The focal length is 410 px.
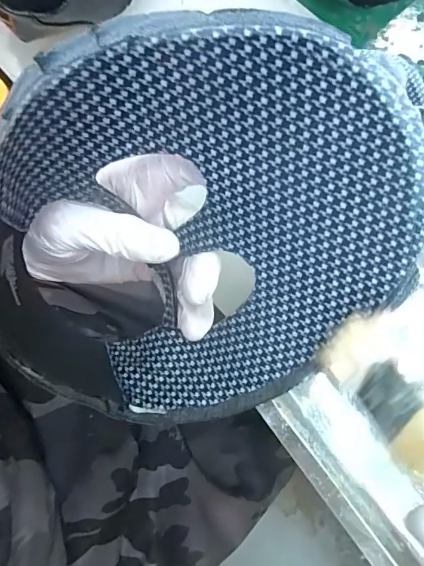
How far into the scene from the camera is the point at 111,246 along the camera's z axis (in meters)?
0.212

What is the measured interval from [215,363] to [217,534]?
25.6cm

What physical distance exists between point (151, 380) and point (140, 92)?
136 mm

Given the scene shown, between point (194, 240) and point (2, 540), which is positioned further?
point (2, 540)

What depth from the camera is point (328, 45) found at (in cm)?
14.0

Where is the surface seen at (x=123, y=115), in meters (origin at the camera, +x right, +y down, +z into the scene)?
(-0.033, -0.067, 0.176)

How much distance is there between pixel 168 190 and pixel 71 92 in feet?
0.198

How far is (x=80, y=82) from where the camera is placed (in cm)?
16.4

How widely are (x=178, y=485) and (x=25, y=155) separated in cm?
30.2

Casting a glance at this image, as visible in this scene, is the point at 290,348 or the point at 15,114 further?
the point at 290,348

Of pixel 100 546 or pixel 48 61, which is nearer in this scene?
pixel 48 61

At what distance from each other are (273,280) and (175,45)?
9.8 centimetres

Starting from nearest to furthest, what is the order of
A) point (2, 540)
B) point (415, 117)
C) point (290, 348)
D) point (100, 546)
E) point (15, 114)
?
point (415, 117)
point (15, 114)
point (290, 348)
point (2, 540)
point (100, 546)

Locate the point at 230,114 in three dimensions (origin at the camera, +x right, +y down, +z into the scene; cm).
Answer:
(0.8, -6.5, 16.3)

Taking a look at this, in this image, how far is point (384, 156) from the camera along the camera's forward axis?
150 millimetres

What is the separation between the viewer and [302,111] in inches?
6.03

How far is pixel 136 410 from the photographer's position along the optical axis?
20.4 cm

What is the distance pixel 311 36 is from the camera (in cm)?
14.1

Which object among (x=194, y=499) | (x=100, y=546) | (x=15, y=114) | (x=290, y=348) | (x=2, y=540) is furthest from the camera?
(x=194, y=499)

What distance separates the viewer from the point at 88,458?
13.04 inches

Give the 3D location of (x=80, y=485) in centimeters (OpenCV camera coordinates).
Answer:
(-9.7, 15.5, 32.7)

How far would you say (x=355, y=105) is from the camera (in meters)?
0.146
